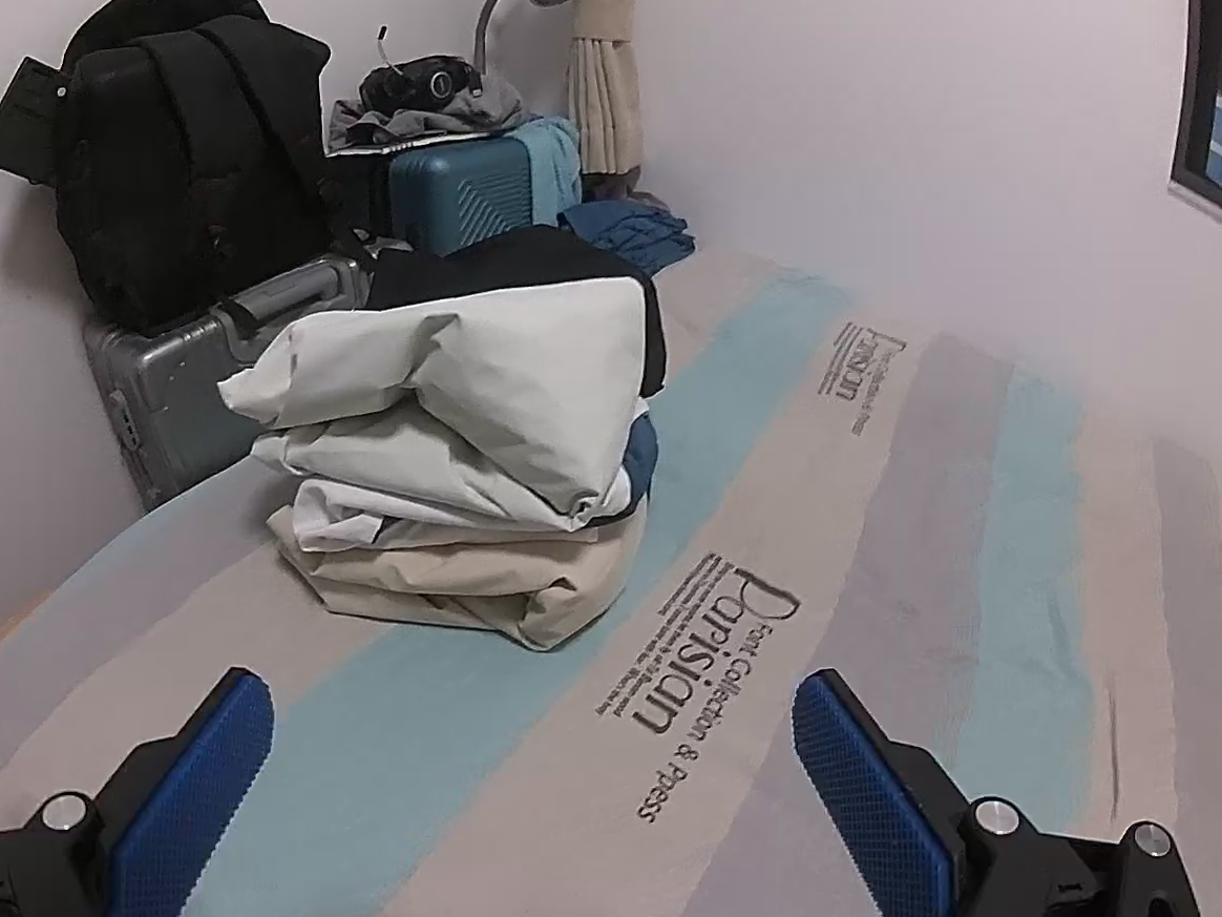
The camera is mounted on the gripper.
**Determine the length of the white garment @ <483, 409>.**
I'd say 0.279 m.

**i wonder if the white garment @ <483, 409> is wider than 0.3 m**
No

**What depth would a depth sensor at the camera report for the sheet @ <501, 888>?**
About 0.332 m.

